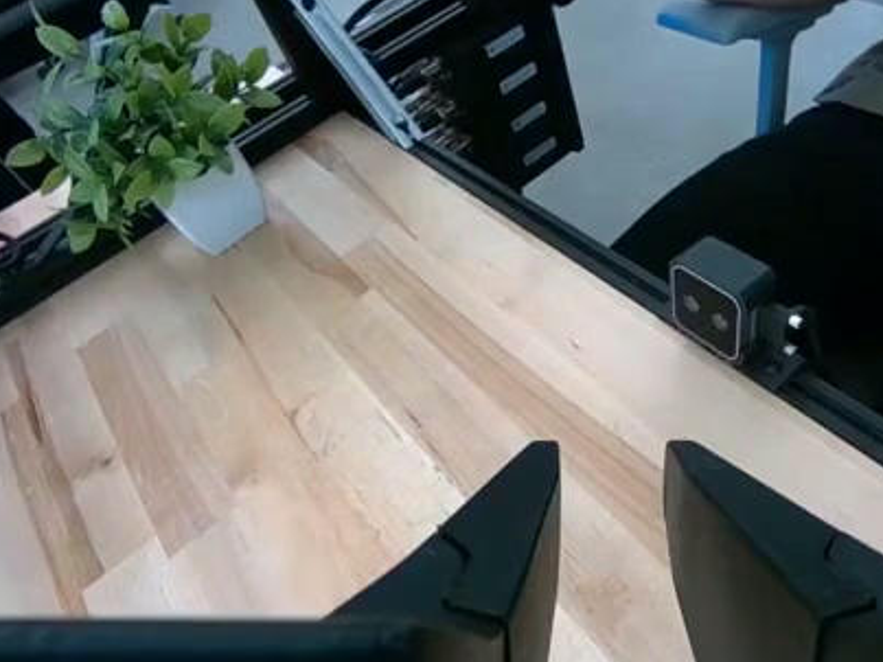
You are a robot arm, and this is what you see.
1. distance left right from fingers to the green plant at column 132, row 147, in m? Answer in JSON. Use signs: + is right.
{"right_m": -0.268}
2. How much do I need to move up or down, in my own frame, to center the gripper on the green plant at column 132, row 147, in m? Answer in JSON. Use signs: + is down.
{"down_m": -0.021}
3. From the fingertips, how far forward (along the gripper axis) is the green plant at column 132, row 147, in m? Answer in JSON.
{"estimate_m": 0.351}
